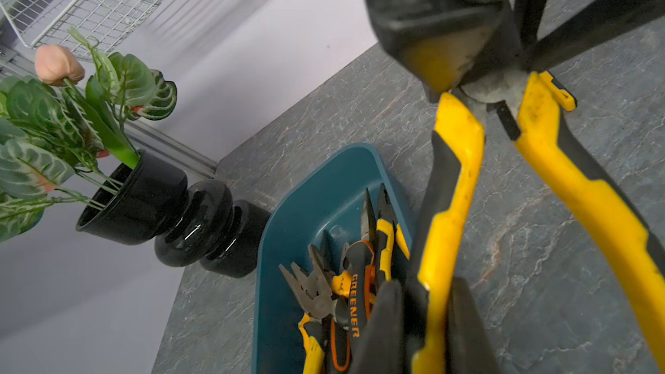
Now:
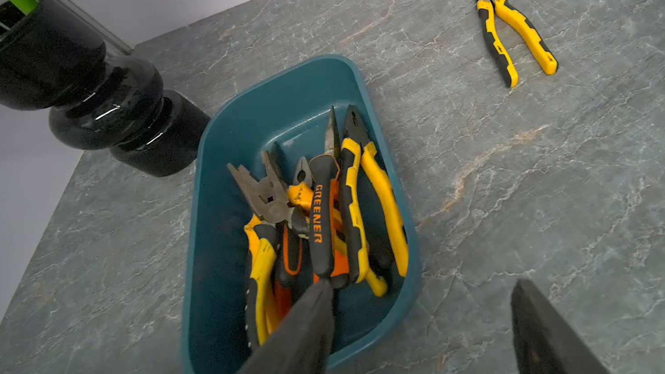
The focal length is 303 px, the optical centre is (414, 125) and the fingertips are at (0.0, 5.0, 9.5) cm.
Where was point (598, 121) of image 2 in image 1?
[634, 152]
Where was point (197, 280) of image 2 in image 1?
out of view
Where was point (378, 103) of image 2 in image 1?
[408, 175]
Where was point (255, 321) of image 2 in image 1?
out of view
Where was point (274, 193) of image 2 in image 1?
[319, 287]
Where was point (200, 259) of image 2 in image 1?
[263, 362]
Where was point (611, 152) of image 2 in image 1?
[657, 185]
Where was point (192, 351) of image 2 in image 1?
out of view
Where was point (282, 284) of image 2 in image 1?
out of view
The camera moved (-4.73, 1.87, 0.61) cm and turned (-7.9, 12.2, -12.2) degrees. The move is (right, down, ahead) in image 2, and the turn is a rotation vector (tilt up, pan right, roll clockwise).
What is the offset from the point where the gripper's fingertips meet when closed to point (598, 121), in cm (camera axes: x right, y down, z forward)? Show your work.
Same point in image 1: (634, 152)
Lens distortion: small
Without the rotation = (634, 152) rotated by (7.9, -12.2, 12.2) degrees = (541, 144)
Disparity in x = 541 − 598 = -57 px
Pixels from centre = 541 − 414 = 127 px
Depth = (focal length × move right − pixels from centre × move ahead) ÷ disparity = (303 × (-4.73) − 127 × 0.61) ÷ (-57) = (-1433.19 − 77.47) ÷ (-57) = -1510.66 ÷ (-57) = 26.5 cm
Right of the camera = (x − centre x) × depth ÷ focal length = (598 − 414) × 26.5 ÷ 303 = 16.1 cm
Down from the camera = (y − centre y) × depth ÷ focal length = (121 − 125) × 26.5 ÷ 303 = -0.3 cm
From the fingertips = (right, down, depth) − fingertips = (16.1, -0.3, 26.5) − (0.0, 5.0, 9.5) = (16.1, -5.3, 17.0) cm
Between the fingers? no
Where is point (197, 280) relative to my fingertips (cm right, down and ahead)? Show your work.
Same point in image 1: out of view, so can't triangulate
Estimated depth ≈ 21.7 cm
Right of the camera ≈ -15.6 cm
Down from the camera ≈ 10.4 cm
From the fingertips = (right, down, depth) − fingertips = (-15.6, 10.4, 21.7) − (0.0, 5.0, 9.5) = (-15.6, 5.4, 12.2) cm
Between the fingers? no
